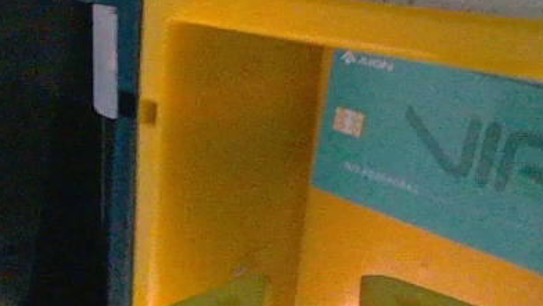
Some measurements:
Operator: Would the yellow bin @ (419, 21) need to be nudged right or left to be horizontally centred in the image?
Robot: left
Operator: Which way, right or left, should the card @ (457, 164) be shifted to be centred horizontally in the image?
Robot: left
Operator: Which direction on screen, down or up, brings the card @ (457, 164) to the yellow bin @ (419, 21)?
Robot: up
